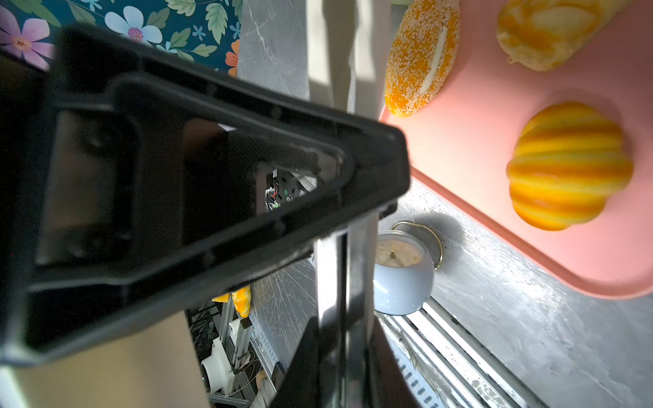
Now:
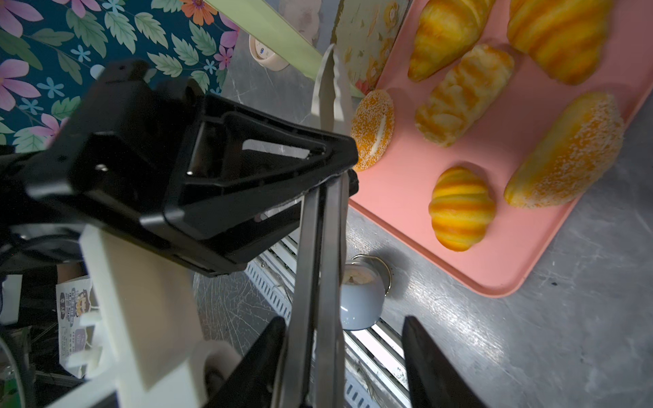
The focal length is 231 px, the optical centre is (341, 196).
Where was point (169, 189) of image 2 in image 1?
moved
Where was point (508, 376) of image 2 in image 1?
[602, 390]
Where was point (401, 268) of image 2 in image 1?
[456, 241]
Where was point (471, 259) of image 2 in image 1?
[571, 242]
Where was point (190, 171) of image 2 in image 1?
moved
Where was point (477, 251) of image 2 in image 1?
[583, 231]
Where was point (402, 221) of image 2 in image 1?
[463, 183]
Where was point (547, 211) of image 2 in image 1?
out of view
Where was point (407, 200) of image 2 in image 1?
[473, 155]
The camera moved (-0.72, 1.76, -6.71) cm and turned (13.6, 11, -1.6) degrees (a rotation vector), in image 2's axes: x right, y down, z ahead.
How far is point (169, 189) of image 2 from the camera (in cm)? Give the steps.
Same point in image 1: it moved, so can't triangulate
Estimated depth ≈ 8.8 cm
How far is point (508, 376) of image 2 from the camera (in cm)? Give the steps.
Same point in image 1: (602, 390)
Lens distortion: small, but non-square pixels can throw off triangulation
Estimated depth ≈ 25.7 cm
